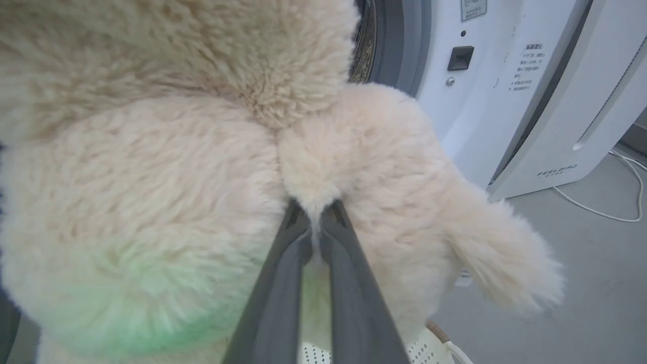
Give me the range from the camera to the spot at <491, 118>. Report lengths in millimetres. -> 269 mm
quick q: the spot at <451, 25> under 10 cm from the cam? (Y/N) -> N
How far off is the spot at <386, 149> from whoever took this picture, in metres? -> 0.099 m
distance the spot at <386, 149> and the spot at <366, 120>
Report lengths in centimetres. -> 1.4 cm
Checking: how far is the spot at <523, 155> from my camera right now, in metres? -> 0.598 m
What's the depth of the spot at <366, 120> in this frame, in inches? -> 3.9 in
